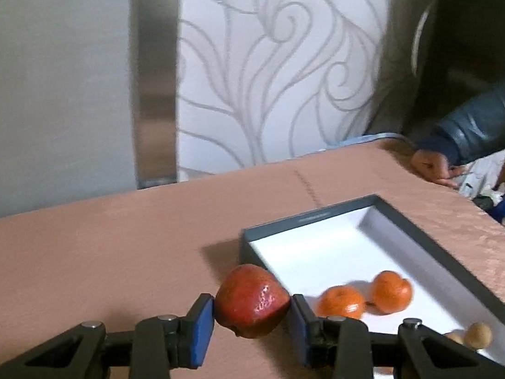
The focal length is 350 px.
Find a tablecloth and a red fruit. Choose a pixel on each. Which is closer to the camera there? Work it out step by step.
Tablecloth: pixel (68, 265), depth ≈ 29.5 cm
Red fruit: pixel (252, 300), depth ≈ 13.8 cm
Depths: 13.8 < 29.5
Closer to the camera: red fruit
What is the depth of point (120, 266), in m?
0.304
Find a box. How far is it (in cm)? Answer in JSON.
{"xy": [478, 286], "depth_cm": 27.3}
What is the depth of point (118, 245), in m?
0.326
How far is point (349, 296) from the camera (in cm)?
25.6
